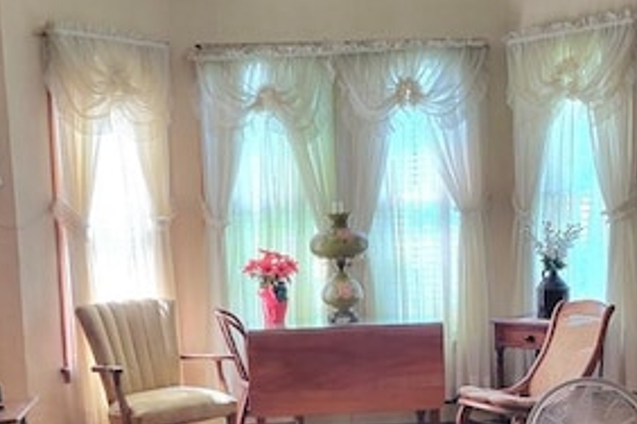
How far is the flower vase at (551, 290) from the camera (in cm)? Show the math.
Endpoints: (550, 267), (550, 319)
Real size ~ 27.8 cm
Size in the image = 319 - 267 = 52 px
Focal length ~ 1000 px
Depth = focal length * real size / size in the image = 1000 * 27.8 / 52 = 534.6 cm
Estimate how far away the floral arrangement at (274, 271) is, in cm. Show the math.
Endpoints: (245, 262), (292, 281)
Real size ~ 27.1 cm
Size in the image = sqrt((292 - 245)**2 + (281 - 262)**2) = 51 px
Depth = focal length * real size / size in the image = 1000 * 27.1 / 51 = 531.4 cm
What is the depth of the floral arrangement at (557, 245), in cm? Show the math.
Endpoints: (532, 234), (582, 234)
Real size ~ 27.2 cm
Size in the image = 582 - 532 = 50 px
Depth = focal length * real size / size in the image = 1000 * 27.2 / 50 = 544.0 cm
